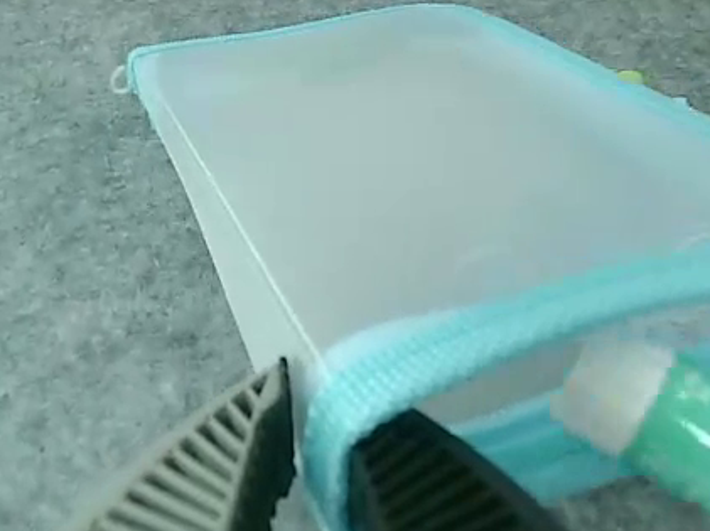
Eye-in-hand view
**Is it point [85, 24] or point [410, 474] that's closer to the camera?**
Point [410, 474], by the look of it.

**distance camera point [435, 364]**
The camera is 11.0 cm from point [435, 364].

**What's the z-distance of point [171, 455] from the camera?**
It's roughly 10.4 cm from the lens.

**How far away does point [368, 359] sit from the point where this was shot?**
About 11.2 cm.

